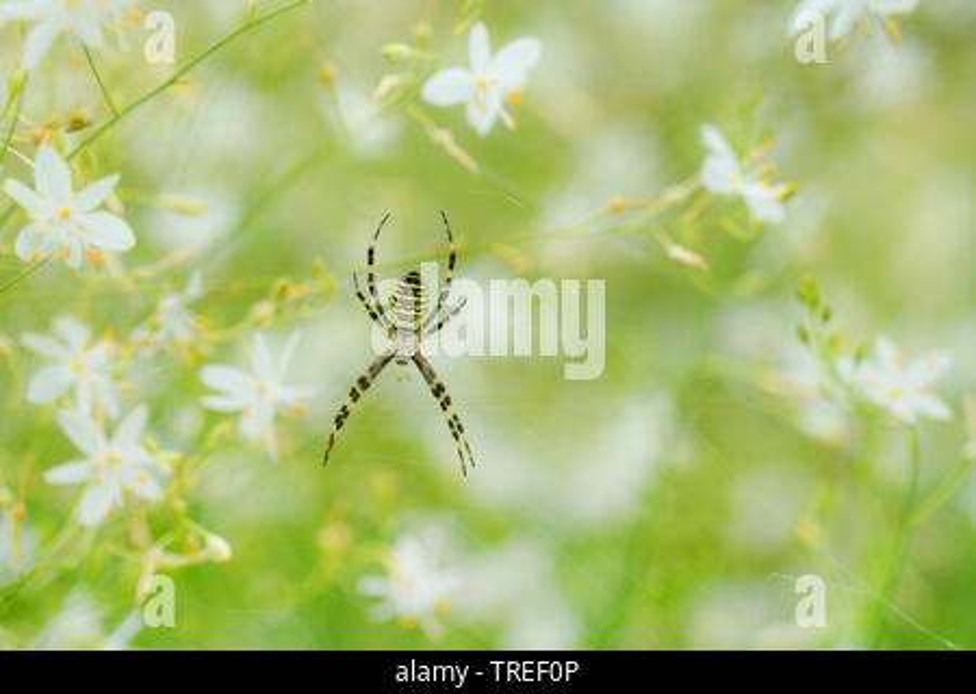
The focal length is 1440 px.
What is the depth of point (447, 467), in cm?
37.1
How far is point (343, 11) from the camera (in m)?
0.38
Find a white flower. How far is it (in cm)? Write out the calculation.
Position in the image: (257, 391)
Edges: (241, 434), (293, 332)
Size in pixels = √((293 - 241)² + (434 - 332)²) = 114 px
True size ≈ 2.1 cm
Distance = focal length · true size / size in pixels = 1440 · 2.1 / 114 = 26.5 cm
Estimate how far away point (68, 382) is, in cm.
25.6
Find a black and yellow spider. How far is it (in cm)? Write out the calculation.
Position in the image: (406, 339)
Edges: (389, 215), (465, 473)
Size in pixels = √((465 - 389)² + (473 - 215)²) = 269 px
True size ≈ 5.4 cm
Distance = focal length · true size / size in pixels = 1440 · 5.4 / 269 = 28.9 cm
